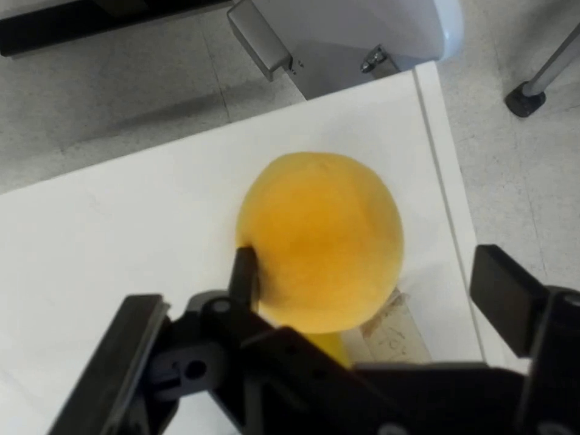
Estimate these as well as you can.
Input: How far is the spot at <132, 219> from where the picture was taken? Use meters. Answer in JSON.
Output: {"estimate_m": 0.199}
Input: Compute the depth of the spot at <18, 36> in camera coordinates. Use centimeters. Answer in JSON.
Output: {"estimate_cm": 95.3}
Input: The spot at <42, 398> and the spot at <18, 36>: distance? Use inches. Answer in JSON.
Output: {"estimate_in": 39.1}
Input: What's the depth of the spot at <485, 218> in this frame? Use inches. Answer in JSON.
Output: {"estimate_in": 40.9}
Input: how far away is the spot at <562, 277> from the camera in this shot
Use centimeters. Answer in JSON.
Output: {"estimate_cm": 105.9}
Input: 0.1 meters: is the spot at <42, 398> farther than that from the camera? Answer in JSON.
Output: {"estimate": true}
